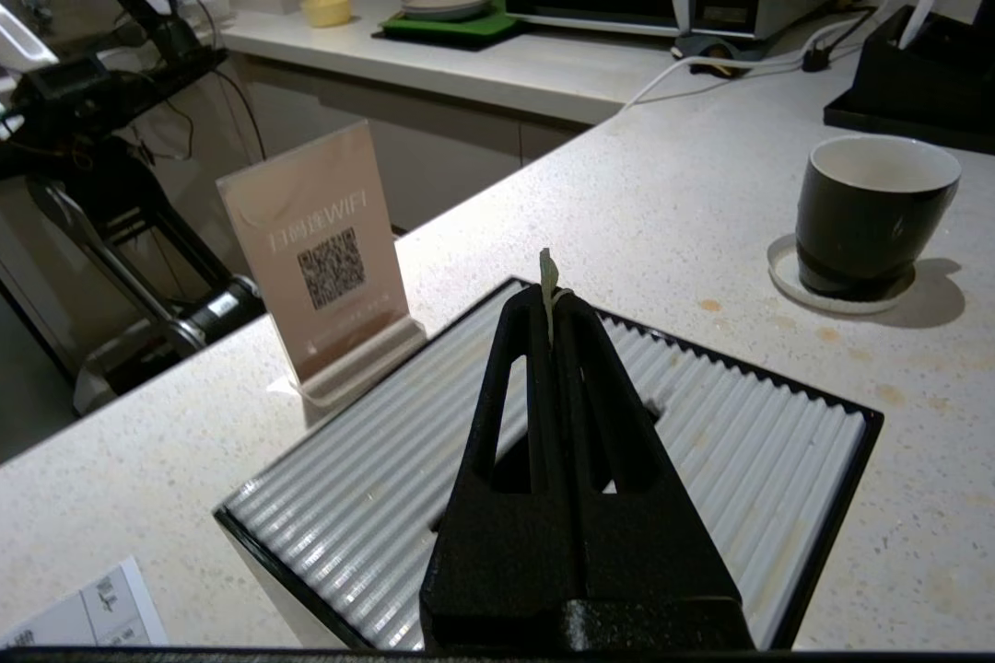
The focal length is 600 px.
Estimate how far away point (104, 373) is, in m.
1.39
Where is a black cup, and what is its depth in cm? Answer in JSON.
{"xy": [877, 233], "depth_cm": 38.7}
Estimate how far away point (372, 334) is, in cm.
44.0
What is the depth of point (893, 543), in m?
0.30
